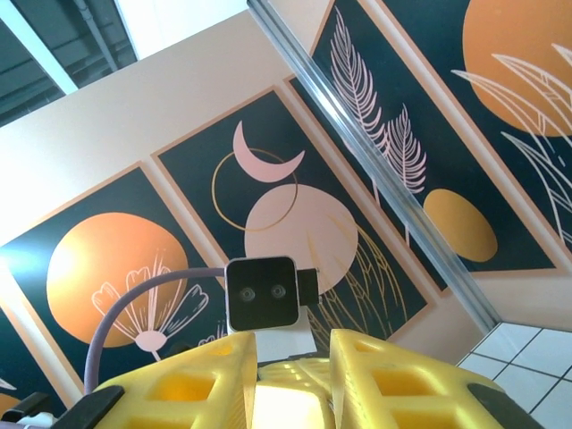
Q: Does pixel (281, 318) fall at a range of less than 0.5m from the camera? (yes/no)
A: yes
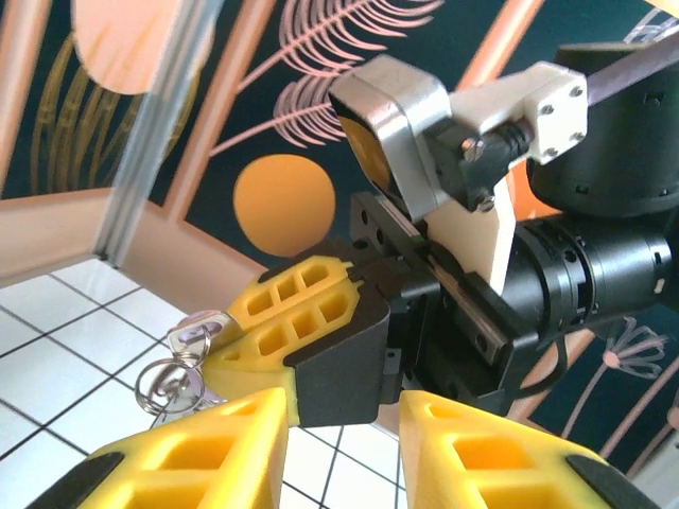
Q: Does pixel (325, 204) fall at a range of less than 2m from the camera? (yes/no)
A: yes
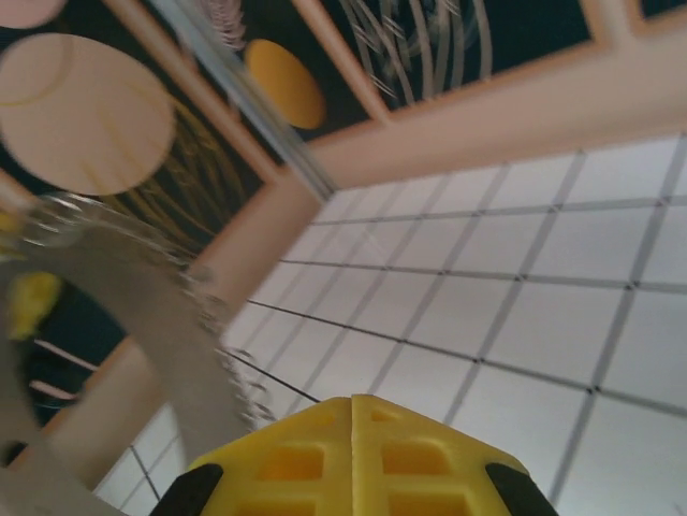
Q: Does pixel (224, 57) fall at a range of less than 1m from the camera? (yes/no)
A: yes
